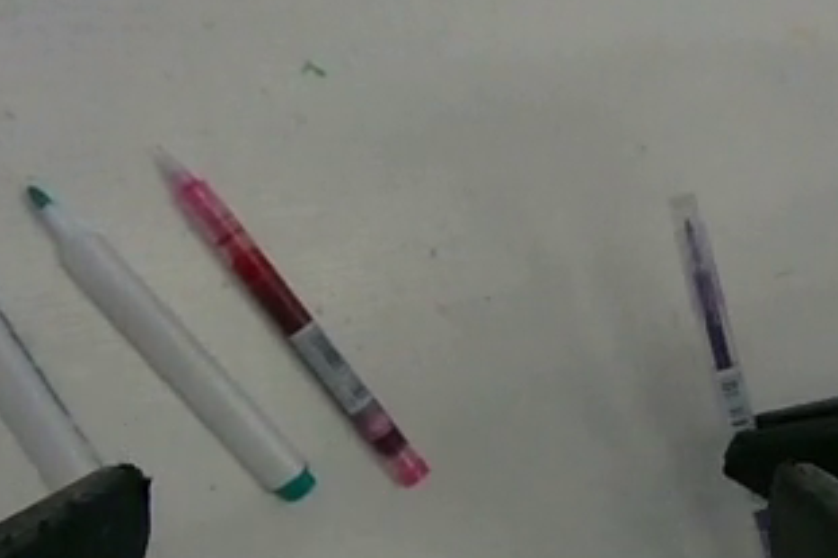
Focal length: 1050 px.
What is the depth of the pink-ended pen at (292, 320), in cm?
30.7
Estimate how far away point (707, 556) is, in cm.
38.2
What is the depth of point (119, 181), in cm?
29.4
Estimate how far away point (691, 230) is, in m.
0.405
